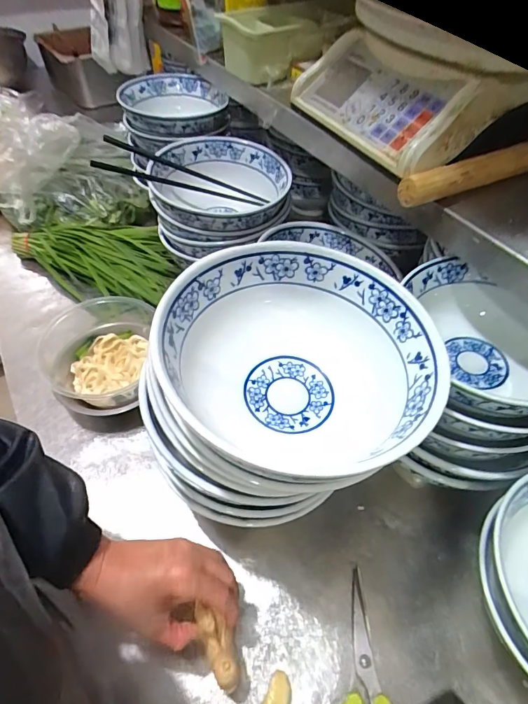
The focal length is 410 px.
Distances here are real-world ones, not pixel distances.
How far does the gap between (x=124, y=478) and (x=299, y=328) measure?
310 millimetres

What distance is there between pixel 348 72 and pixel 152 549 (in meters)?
0.51

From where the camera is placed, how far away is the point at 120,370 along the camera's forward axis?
57.3 centimetres

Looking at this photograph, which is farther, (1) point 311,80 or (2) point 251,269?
(1) point 311,80

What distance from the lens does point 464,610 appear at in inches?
16.69

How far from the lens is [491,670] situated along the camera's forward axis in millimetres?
395

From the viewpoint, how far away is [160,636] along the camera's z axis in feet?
1.09

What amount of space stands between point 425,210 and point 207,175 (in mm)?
362

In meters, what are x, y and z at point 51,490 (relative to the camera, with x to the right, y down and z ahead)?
(-0.160, 0.105, 0.310)

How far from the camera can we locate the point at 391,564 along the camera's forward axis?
0.45m

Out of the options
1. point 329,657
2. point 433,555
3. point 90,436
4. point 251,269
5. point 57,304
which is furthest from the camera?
point 57,304

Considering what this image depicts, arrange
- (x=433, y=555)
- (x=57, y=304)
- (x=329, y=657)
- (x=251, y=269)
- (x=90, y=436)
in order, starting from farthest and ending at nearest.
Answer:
1. (x=57, y=304)
2. (x=90, y=436)
3. (x=433, y=555)
4. (x=329, y=657)
5. (x=251, y=269)

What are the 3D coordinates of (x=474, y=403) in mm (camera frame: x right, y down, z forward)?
(181, 44, 354)

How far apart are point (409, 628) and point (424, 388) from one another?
276 mm

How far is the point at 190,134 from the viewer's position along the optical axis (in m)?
0.68

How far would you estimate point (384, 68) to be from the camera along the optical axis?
16.24 inches

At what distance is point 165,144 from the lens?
2.270ft

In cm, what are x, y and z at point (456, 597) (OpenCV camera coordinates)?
(20.2, 25.8, 43.1)

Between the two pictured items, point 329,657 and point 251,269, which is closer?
point 251,269

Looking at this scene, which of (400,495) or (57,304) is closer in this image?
(400,495)

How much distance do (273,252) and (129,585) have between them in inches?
11.72

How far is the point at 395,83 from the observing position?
16.02 inches

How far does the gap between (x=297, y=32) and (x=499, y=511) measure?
59.2cm
